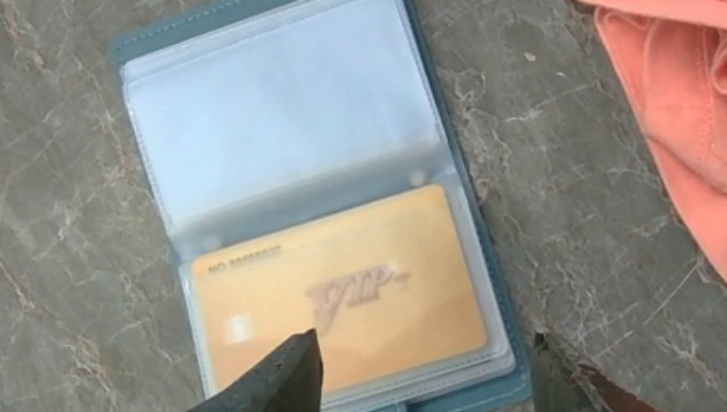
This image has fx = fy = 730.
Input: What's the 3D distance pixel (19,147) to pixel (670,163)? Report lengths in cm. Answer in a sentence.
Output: A straight line from pixel (19,147) to pixel (670,163) would be 22.3 cm long.
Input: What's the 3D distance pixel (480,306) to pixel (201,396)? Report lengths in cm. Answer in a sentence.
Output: A straight line from pixel (480,306) to pixel (201,396) would be 10.0 cm long.
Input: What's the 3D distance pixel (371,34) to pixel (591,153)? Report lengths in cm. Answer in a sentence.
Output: A straight line from pixel (371,34) to pixel (591,153) would be 8.1 cm long.
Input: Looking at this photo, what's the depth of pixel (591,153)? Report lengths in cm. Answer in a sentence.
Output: The photo places pixel (591,153) at a depth of 23.5 cm.
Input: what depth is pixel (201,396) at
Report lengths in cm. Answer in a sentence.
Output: The estimated depth of pixel (201,396) from the camera is 24.6 cm.
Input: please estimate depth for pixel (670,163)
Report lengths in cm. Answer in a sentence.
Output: From the viewpoint of this photo, pixel (670,163) is 22.5 cm away.
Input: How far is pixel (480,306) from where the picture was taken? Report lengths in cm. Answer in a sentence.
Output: The photo places pixel (480,306) at a depth of 21.9 cm.
